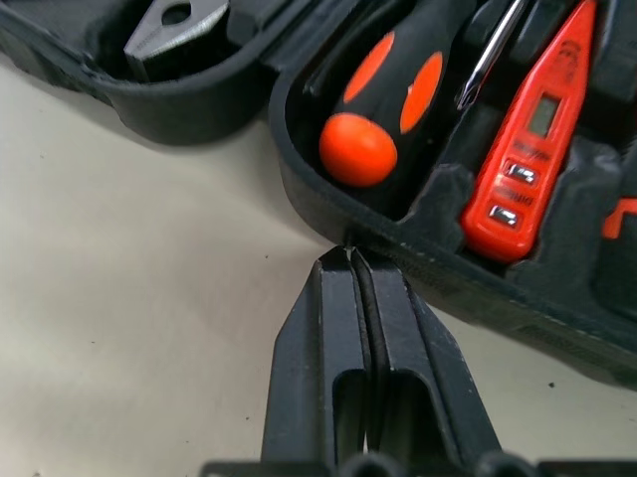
- I'm checking: the surface at 44,309 further than 24 cm from the camera? (Y/N)
- N.
- The surface at 298,305 — depth, in cm?
- 8 cm.
- Please compare the surface at 379,362 and the surface at 560,149 and say which is nearer to the camera.
- The surface at 379,362.
- What's the z-distance of the surface at 182,361 from the camera, in cm?
- 10 cm.
